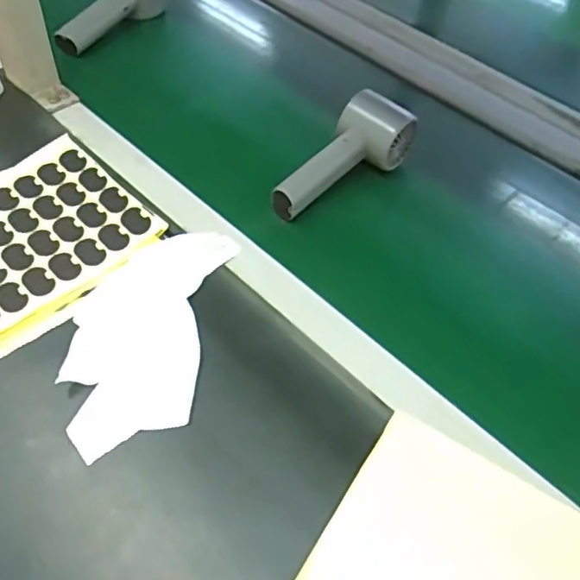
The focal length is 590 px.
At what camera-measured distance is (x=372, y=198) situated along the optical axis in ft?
1.800

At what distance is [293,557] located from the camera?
340 mm

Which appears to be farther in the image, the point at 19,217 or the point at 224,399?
the point at 19,217

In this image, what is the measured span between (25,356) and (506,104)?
1.728 feet

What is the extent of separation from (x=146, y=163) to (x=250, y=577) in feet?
1.153

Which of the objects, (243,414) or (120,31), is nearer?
(243,414)

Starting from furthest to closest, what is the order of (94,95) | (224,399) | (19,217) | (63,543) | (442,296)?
1. (94,95)
2. (442,296)
3. (19,217)
4. (224,399)
5. (63,543)

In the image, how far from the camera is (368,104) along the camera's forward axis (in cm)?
53.5

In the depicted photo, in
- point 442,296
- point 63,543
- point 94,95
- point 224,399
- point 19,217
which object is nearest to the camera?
point 63,543

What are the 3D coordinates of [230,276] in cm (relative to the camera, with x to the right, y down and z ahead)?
(-4.7, -1.0, 45.9)

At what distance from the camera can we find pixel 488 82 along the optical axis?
648mm

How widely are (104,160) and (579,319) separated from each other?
43.5 centimetres

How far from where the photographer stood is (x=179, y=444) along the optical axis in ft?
1.249

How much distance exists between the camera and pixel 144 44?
2.171 feet

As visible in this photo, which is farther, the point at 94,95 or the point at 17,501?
the point at 94,95

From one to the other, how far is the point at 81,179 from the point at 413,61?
0.400 meters

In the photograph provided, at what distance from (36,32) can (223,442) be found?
431 mm

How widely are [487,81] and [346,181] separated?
23.4 centimetres

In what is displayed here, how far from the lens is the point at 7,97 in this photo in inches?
23.08

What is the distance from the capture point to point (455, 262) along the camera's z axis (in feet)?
1.766

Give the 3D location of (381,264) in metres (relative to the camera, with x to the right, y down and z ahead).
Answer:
(0.084, -0.023, 0.538)

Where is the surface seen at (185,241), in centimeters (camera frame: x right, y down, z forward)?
(-8.3, -3.8, 46.3)

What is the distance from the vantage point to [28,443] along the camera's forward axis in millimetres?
382
